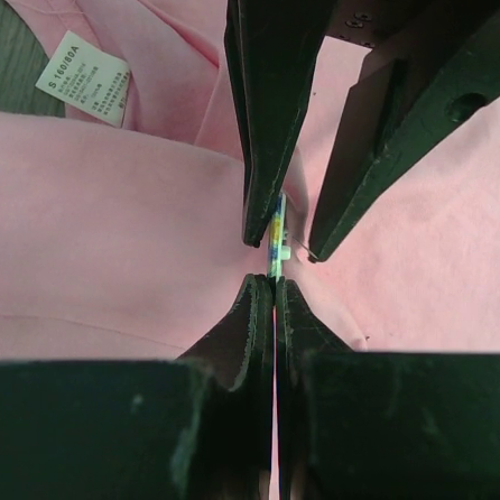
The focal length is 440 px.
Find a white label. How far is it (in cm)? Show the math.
Location: (88, 79)
Opposite edges: (77, 107), (105, 52)
Span in pixels = √((105 - 77)² + (107 - 52)²) = 62 px
Physical span ≈ 3.1 cm
Depth = focal length · physical span / span in pixels = 440 · 3.1 / 62 = 22.0 cm
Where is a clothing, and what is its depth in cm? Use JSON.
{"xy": [85, 239], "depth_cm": 19.8}
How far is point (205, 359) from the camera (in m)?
0.080
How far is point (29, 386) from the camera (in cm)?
3.3
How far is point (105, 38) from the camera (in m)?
0.215
